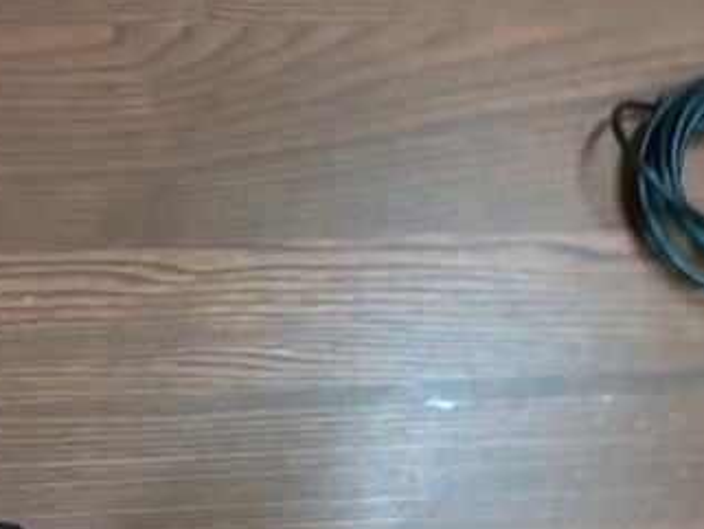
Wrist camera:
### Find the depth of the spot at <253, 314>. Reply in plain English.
The spot at <253, 314> sits 33.5 cm from the camera.

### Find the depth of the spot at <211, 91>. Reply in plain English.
The spot at <211, 91> sits 37.1 cm from the camera.

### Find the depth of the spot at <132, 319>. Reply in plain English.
The spot at <132, 319> sits 33.2 cm from the camera.

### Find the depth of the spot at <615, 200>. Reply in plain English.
The spot at <615, 200> sits 36.1 cm from the camera.

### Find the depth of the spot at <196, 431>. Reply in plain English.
The spot at <196, 431> sits 31.8 cm from the camera.

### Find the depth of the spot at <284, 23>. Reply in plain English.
The spot at <284, 23> sits 38.6 cm from the camera.

